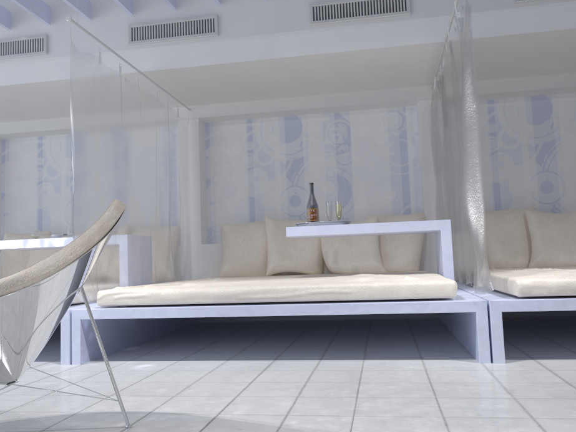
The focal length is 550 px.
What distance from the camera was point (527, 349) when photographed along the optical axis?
9.90ft

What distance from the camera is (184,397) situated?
2209 mm

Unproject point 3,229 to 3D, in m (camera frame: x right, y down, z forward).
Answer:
(-2.91, 0.14, 5.64)

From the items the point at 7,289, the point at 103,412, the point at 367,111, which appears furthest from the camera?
the point at 367,111

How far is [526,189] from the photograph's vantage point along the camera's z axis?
15.8 ft

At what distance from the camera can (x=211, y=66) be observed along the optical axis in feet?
13.6

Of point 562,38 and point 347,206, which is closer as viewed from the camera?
point 562,38

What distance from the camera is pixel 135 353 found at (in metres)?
3.34

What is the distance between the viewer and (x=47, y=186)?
559 cm

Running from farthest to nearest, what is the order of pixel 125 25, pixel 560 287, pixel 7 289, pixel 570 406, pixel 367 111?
pixel 367 111 → pixel 125 25 → pixel 560 287 → pixel 570 406 → pixel 7 289

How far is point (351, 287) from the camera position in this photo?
2837mm

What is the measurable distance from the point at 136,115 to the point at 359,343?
223 centimetres

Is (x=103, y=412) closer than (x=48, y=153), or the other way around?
(x=103, y=412)

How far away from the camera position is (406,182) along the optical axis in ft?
16.4

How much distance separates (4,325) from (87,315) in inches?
66.1

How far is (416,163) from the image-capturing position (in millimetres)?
4983

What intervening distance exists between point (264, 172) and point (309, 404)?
339cm

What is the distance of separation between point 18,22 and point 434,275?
3.76m

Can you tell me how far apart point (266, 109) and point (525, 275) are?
2858mm

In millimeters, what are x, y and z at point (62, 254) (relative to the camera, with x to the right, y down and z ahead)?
(-626, 105, 1530)

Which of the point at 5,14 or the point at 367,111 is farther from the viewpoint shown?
the point at 367,111

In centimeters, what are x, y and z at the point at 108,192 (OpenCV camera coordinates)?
(-115, -15, 354)

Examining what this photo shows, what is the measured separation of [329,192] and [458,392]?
10.2 feet
